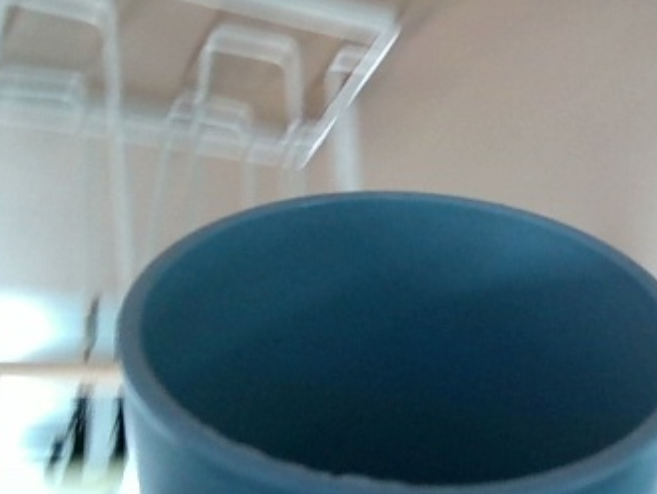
### How far away from the viewer does point 478,379 sit in mm? Use a full sentence.
From where the picture was taken, point 478,379 is about 136 mm away.

### How far away does point 355,0 sit from the point where this was shot in mm? Use a full sentence.
The z-distance from the camera to point 355,0 is 371 mm.

### Please compare point 546,419 and point 72,170 and say which is nearer to the camera. Use a full sentence.
Point 546,419 and point 72,170 differ in depth, and the closer of them is point 546,419.

### how far away is point 136,457 from the camera in this shot
(in mm) Use a full sentence.
Point 136,457 appears at a camera distance of 99 mm.

### Compare point 14,263 with point 152,110: which one is closer to the camera? Use a full sentence.
Of point 14,263 and point 152,110, the shallower in depth is point 152,110.

### Checking: how far is point 546,419 from point 478,379 in mm? Use a full sentence.
The direct distance between point 546,419 and point 478,379 works out to 14 mm.

